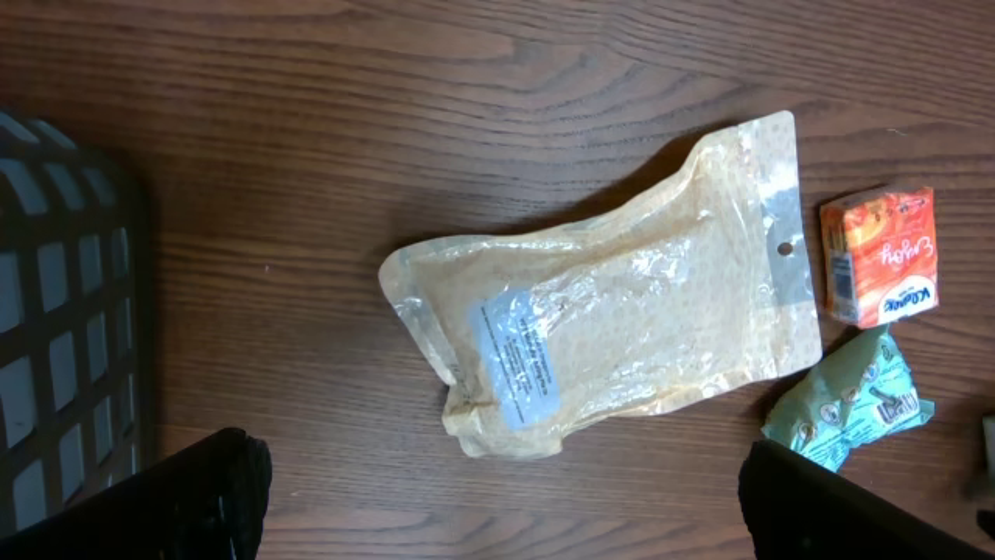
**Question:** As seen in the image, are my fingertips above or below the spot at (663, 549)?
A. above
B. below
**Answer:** A

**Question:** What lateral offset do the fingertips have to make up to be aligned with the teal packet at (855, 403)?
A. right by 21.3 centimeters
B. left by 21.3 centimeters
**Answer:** A

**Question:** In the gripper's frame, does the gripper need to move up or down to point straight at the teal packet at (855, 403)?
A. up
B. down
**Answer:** B

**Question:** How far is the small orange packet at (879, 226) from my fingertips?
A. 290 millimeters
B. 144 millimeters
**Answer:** A

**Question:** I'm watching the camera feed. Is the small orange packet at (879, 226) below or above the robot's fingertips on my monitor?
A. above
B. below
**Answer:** A

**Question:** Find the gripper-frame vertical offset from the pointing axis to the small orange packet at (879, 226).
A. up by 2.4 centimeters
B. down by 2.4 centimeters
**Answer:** B

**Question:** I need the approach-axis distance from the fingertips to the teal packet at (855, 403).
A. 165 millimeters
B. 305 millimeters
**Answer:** A

